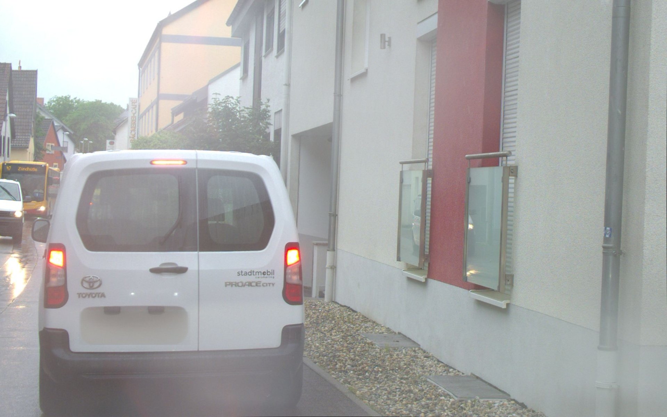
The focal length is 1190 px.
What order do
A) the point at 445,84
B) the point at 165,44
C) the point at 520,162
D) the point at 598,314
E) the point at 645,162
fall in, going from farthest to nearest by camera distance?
the point at 165,44, the point at 445,84, the point at 520,162, the point at 598,314, the point at 645,162

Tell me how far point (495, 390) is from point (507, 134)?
2.09 meters

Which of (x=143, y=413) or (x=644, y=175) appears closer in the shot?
(x=644, y=175)

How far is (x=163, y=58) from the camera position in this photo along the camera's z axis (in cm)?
6405

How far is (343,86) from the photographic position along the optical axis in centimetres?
1761

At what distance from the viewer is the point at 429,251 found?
11.3 m

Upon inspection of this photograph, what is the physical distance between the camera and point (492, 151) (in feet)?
32.1

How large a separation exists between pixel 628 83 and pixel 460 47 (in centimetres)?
430

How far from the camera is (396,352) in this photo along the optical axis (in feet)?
37.2

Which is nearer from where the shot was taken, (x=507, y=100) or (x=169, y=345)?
(x=169, y=345)

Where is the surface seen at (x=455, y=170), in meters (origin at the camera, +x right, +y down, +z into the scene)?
(1.14, -0.31, 10.98)

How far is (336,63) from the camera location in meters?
18.4

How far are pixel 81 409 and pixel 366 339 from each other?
17.5ft

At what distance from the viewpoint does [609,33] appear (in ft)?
24.1

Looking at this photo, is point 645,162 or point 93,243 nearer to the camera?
point 645,162

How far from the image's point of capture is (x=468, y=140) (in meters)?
10.5

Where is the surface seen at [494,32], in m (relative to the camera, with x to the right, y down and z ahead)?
(1.35, -1.42, 9.85)

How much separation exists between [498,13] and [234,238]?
3360 millimetres

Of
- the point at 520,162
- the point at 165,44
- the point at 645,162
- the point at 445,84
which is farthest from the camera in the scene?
the point at 165,44

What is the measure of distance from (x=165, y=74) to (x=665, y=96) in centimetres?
5748

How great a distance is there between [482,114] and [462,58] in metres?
0.97

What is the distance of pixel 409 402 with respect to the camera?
29.6 ft

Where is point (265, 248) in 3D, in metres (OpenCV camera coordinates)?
(-0.43, 0.29, 7.73)
